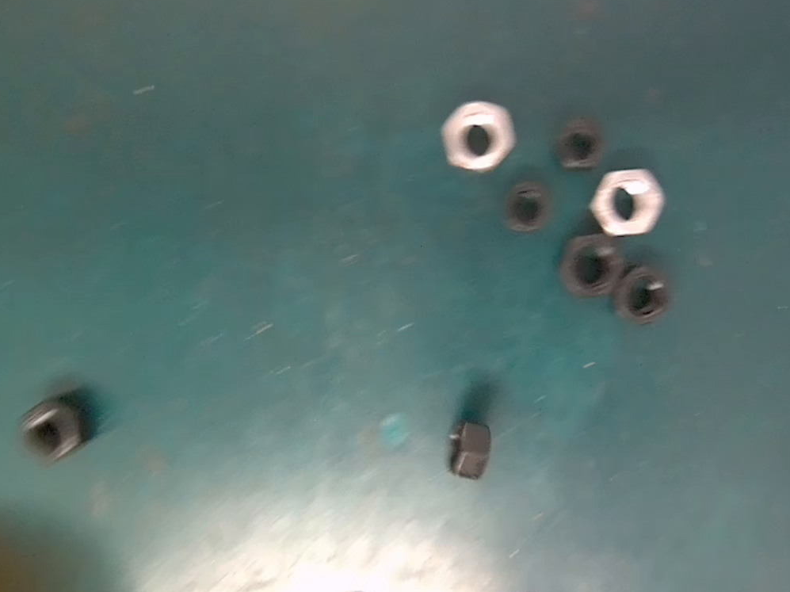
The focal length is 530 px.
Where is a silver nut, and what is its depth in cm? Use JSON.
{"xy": [486, 116], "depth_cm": 22.1}
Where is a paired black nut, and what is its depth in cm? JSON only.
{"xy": [644, 295], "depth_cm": 22.8}
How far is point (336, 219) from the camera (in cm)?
23.3
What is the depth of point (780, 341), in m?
0.23
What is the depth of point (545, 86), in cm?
22.5
